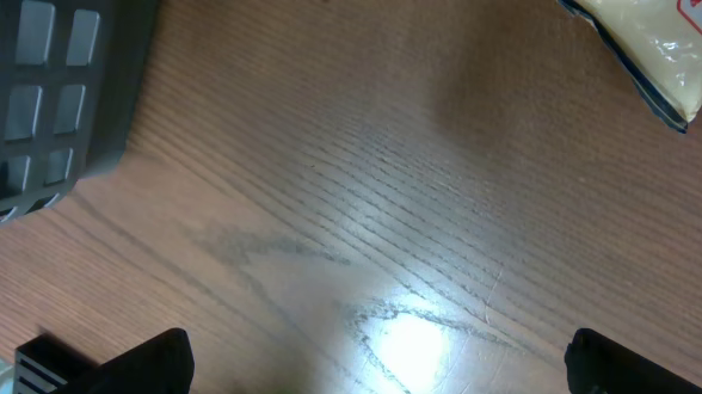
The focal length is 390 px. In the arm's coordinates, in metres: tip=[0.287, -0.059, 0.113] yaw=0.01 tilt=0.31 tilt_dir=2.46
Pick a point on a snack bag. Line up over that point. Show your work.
Snack bag: at (678, 41)
Spot straight below the gripper: (427, 221)
Gap right in the picture ~ 0.087 m
Gap up in the picture ~ 0.081 m
Picture right, in the arm's axes = (cos(yaw), sin(yaw)) = (cos(0.01), sin(0.01)) = (1.000, 0.010)
Picture up, in the arm's axes = (-sin(yaw), cos(yaw)) = (-0.010, 1.000)
Move = gap right * picture right + gap up * picture up = 0.087 * (1.000, 0.010) + 0.081 * (-0.010, 1.000) = (0.086, 0.082) m
Target = tip + move = (0.287, -0.059) + (0.086, 0.082) = (0.373, 0.023) m
Distance to move = sqrt(0.086**2 + 0.082**2) = 0.119 m
Lined up before moving (within 0.02 m)? 0.119 >= 0.02, so no
